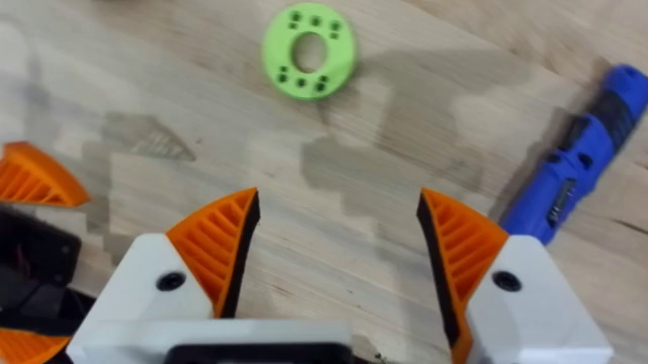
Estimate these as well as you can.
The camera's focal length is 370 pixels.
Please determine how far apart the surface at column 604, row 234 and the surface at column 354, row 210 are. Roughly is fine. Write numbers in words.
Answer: twenty-seven centimetres
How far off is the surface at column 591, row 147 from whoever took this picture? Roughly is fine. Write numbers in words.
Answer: thirty-four centimetres
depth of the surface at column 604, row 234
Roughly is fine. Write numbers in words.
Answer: forty centimetres
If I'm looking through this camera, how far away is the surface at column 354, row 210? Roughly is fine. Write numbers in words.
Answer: forty-two centimetres
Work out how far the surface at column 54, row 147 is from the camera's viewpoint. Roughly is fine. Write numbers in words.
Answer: forty-two centimetres
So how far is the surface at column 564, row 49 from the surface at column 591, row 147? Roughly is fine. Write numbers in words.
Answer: ten centimetres
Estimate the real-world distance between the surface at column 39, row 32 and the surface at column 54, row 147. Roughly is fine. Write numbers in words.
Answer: twelve centimetres
